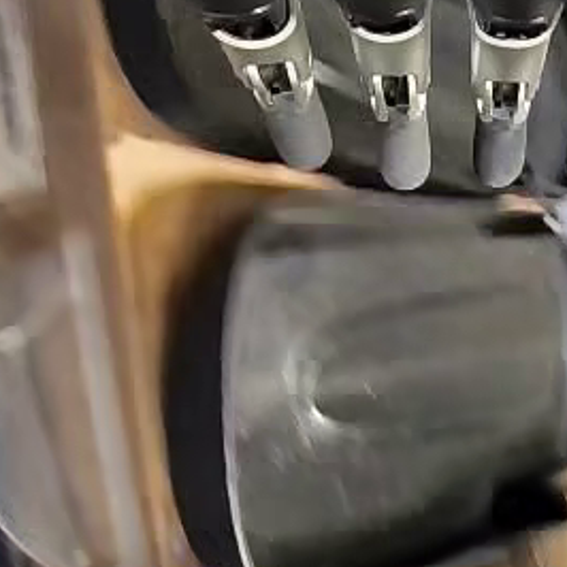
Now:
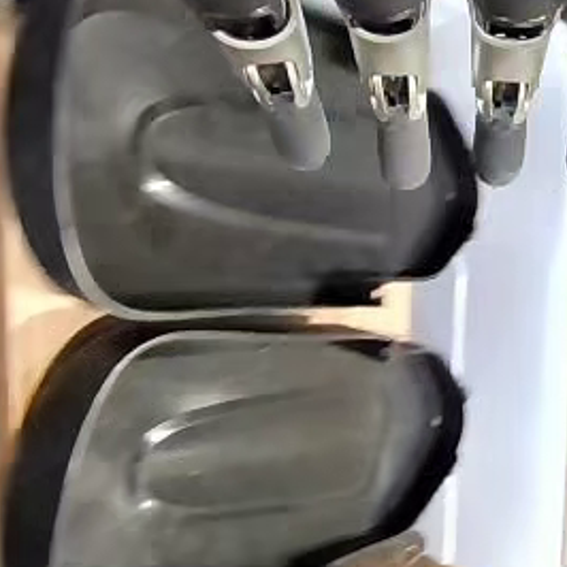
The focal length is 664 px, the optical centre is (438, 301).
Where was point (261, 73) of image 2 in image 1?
on the gripper
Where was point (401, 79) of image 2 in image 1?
on the gripper
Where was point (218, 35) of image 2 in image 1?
on the gripper
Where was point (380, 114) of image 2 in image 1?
on the gripper
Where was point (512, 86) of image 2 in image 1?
on the gripper
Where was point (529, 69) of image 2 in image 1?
on the gripper
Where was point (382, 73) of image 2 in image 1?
on the gripper
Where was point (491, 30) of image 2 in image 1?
on the gripper
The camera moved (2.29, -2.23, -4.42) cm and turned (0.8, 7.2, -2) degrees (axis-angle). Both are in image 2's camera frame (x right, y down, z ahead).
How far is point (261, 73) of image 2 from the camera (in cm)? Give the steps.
In image 1: it moves with the camera, so can't triangulate
Depth by eye: about 13.2 cm
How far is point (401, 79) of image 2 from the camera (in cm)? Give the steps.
In image 1: it moves with the camera, so can't triangulate
Depth by eye: about 14.3 cm
